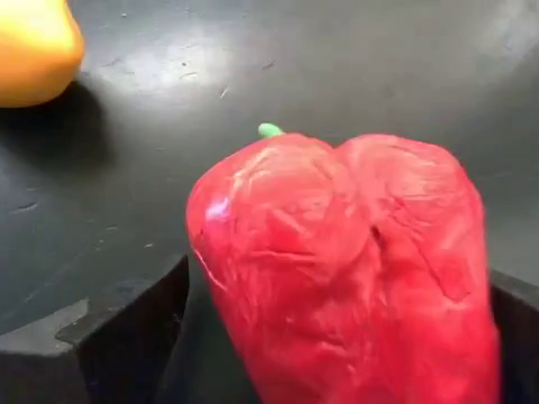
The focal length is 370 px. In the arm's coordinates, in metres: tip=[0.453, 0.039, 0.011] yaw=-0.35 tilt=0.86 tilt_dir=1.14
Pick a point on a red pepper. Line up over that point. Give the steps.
Red pepper: at (352, 271)
Going straight down, the gripper lands at: (315, 269)
Offset right in the image ≈ 0.002 m
Offset up in the image ≈ -0.012 m
Image right, in the arm's axes = (cos(yaw), sin(yaw)) = (cos(-0.35), sin(-0.35)) = (0.939, -0.343)
Image up, in the arm's axes = (-sin(yaw), cos(yaw)) = (0.343, 0.939)
Move = offset right * image right + offset up * image up = 0.002 * (0.939, -0.343) + (-0.012) * (0.343, 0.939) = (-0.002, -0.012) m
New position = tip + move = (0.453, 0.039) + (-0.002, -0.012) = (0.451, 0.027) m
Distance to move = sqrt((-0.002)^2 + (-0.012)^2) = 0.012 m
Already lined up (within 0.02 m)? 0.012 < 0.02, so yes
